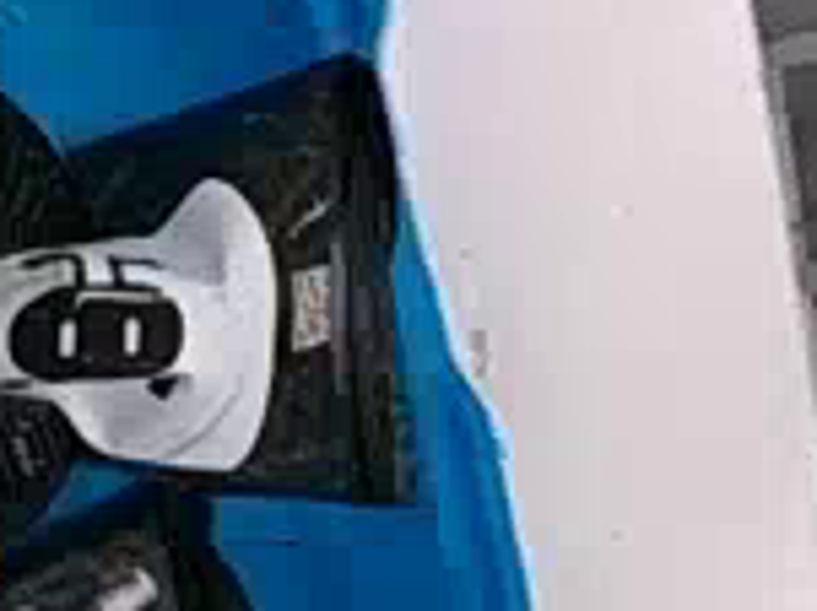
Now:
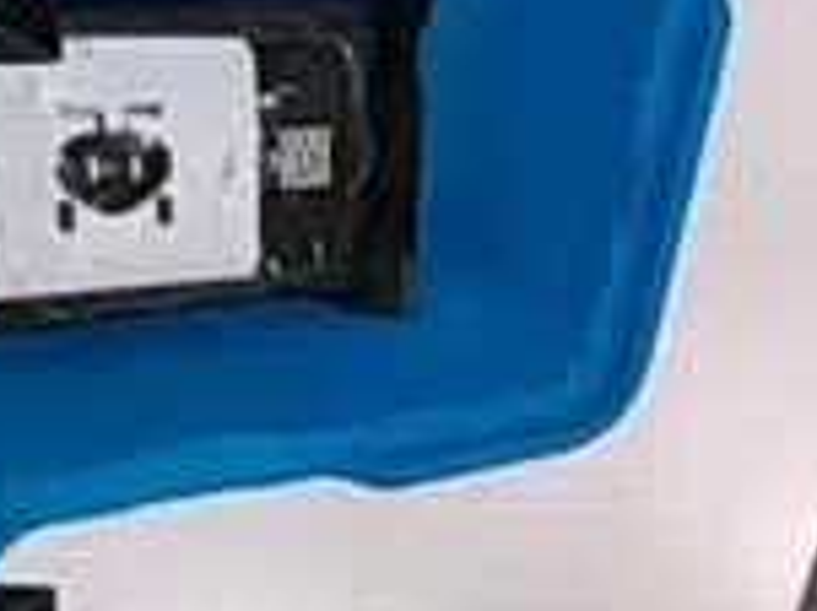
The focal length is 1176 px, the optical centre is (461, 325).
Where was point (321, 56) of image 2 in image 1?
[119, 590]
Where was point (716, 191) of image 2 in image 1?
[594, 505]
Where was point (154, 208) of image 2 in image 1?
out of view
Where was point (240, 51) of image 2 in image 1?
out of view
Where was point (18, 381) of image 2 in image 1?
out of view
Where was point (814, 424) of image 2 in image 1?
out of view
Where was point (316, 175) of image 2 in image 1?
out of view
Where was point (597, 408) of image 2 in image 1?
out of view
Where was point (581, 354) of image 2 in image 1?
out of view
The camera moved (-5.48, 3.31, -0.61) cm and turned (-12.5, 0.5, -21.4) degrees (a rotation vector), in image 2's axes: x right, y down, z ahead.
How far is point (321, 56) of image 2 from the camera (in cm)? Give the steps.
In image 1: (119, 590)
Lens distortion: small
Corrected for the turn = (119, 590) rotated by (12.5, -0.5, 21.4) degrees = (87, 193)
Parallax in x = 87 - 321 = -234 px
Pixels from centre = 87 - 461 = -374 px
Depth = (focal length * move right - pixels from centre * move ahead) / parallax = (1176 * (-5.48) - (-374) * (-0.61)) / (-234) = (-6444.48 - 228.14) / (-234) = -6672.62 / (-234) = 28.5 cm
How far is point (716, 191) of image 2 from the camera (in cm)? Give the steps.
In image 1: (594, 505)
Lens distortion: small
Corrected for the turn = (594, 505) rotated by (12.5, -0.5, 21.4) degrees = (555, 286)
Parallax in x = 555 - 716 = -161 px
Pixels from centre = 555 - 461 = 94 px
Depth = (focal length * move right - pixels from centre * move ahead) / parallax = (1176 * (-5.48) - 94 * (-0.61)) / (-161) = (-6444.48 - (-57.34)) / (-161) = -6387.14 / (-161) = 39.7 cm
